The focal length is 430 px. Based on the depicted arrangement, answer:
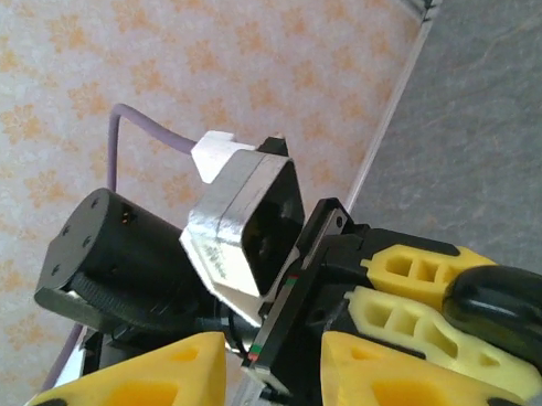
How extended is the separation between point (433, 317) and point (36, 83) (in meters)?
0.618

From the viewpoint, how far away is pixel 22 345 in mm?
653

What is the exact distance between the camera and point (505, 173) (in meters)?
0.563

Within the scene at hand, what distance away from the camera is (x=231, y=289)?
0.576 ft

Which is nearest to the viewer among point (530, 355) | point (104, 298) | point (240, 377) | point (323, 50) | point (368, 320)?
point (530, 355)

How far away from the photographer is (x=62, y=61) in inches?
23.71

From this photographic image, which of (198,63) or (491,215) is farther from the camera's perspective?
(198,63)

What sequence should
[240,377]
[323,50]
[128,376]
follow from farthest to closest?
[240,377], [323,50], [128,376]

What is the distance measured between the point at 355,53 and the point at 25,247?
26.13 inches

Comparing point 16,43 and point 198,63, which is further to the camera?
point 198,63

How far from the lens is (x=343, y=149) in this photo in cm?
86.0

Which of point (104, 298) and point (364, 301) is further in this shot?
point (104, 298)

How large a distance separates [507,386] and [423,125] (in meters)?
0.631

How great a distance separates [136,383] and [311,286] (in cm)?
11.8

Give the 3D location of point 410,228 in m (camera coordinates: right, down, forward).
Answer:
(0.212, 0.039, 0.659)

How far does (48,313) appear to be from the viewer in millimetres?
661

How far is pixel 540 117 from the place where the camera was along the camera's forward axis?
55.0 cm

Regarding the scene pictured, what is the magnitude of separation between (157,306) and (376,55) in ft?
2.523

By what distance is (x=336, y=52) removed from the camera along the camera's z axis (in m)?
0.809

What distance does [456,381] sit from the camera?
0.227 ft

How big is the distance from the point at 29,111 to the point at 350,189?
0.552 metres

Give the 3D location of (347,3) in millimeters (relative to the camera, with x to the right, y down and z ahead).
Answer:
(144, -376, 800)

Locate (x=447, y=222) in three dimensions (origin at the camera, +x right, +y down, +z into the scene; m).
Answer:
(0.249, 0.027, 0.607)
